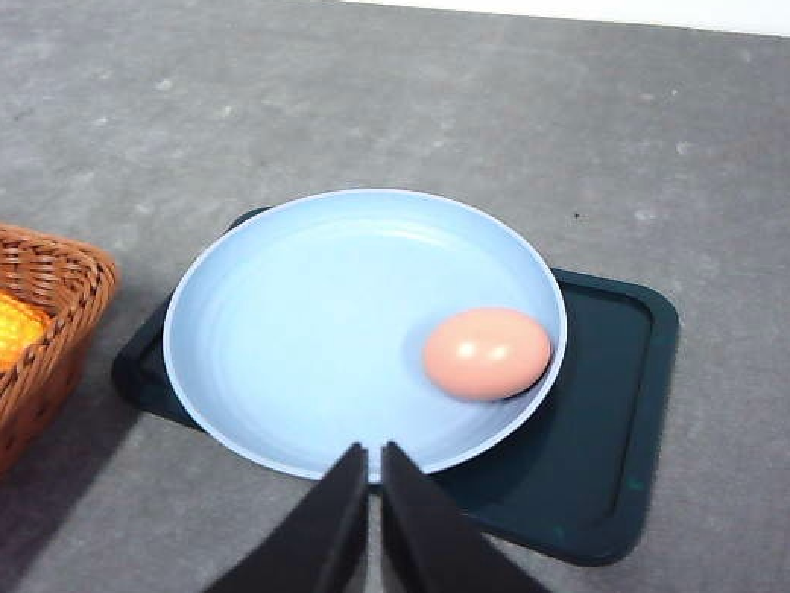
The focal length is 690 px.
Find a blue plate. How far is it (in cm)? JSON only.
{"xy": [312, 330], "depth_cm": 36.5}
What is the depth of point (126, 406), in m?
0.348
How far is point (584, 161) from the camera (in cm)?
47.4
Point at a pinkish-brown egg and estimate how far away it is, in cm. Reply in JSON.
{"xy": [488, 351], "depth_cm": 30.2}
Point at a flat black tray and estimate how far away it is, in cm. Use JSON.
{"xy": [602, 435], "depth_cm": 31.4}
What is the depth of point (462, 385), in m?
0.304
